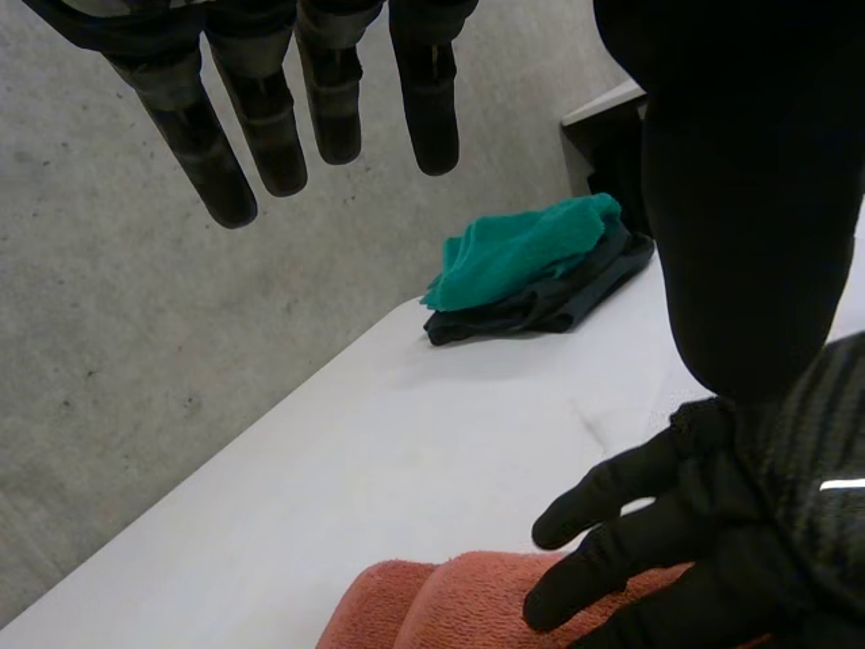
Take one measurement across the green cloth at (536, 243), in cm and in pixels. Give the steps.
Actual size ≈ 22.8 cm
Edges: (438, 276), (618, 216)
Apparent size = √((618 - 438)² + (276 - 216)²) = 190 px
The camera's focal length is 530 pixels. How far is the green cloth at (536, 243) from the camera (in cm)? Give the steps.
Depth = focal length · actual size / apparent size = 530 · 22.8 / 190 = 63.6 cm
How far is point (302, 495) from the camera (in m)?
0.49
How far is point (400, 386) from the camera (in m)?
0.62
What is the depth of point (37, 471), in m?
0.54
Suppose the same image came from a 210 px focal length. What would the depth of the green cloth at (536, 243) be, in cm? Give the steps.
Depth = focal length · actual size / apparent size = 210 · 22.8 / 190 = 25.2 cm
